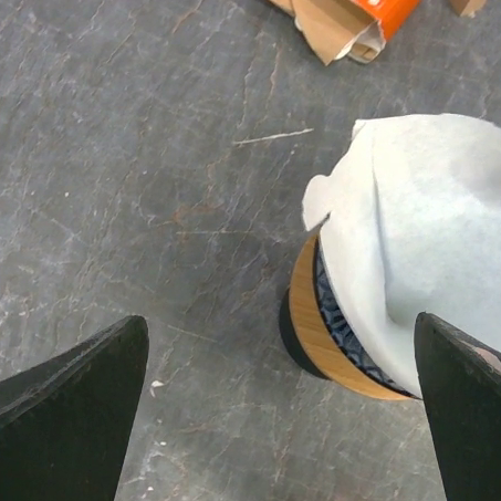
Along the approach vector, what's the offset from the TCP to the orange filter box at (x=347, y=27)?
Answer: 32.4 cm
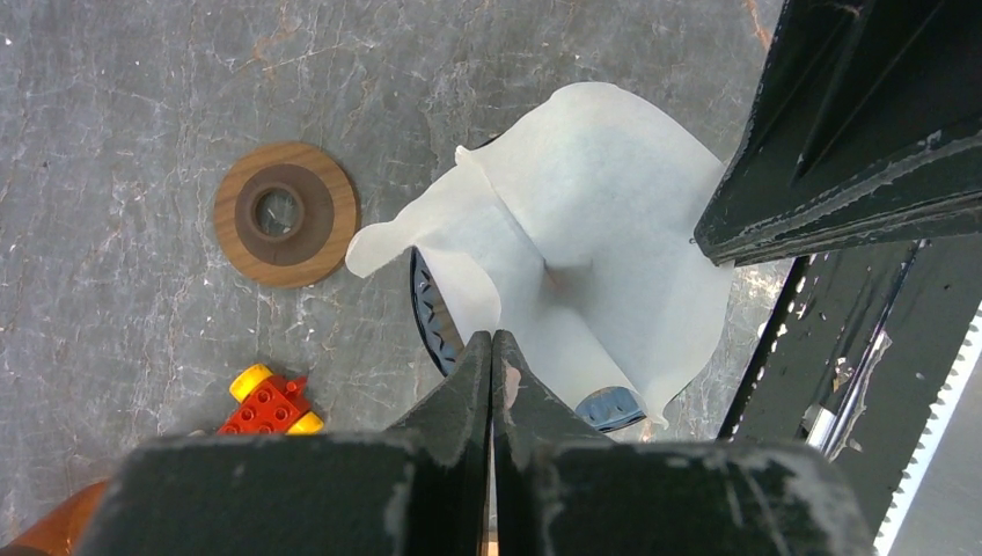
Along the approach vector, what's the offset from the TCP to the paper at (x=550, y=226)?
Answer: 4.3 cm
